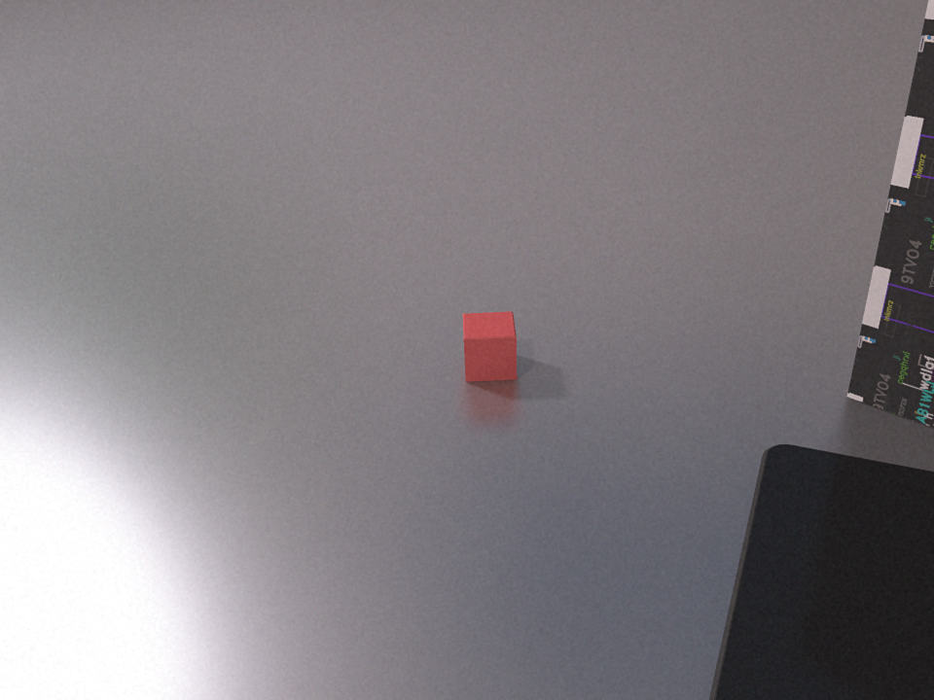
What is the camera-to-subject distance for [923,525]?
0.35 metres

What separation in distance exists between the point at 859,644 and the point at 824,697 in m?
0.03

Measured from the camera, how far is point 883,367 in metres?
0.41

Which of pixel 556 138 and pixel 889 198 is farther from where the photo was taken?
pixel 556 138

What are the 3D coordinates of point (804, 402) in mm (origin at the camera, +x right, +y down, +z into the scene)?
(153, 24, 429)

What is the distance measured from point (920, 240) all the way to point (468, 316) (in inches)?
7.84

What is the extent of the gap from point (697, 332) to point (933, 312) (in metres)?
0.12

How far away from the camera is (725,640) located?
305mm

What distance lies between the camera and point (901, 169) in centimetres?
37.2

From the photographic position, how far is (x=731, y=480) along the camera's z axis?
0.38 metres

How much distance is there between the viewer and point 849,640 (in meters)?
0.30

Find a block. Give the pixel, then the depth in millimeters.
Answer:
(489,346), 443 millimeters

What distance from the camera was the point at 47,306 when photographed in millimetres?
536

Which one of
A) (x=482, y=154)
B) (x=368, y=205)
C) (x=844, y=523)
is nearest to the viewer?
(x=844, y=523)

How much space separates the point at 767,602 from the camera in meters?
0.32

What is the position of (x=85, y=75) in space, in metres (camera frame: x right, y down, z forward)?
(-0.390, -0.281, 0.970)

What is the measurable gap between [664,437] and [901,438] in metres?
0.10
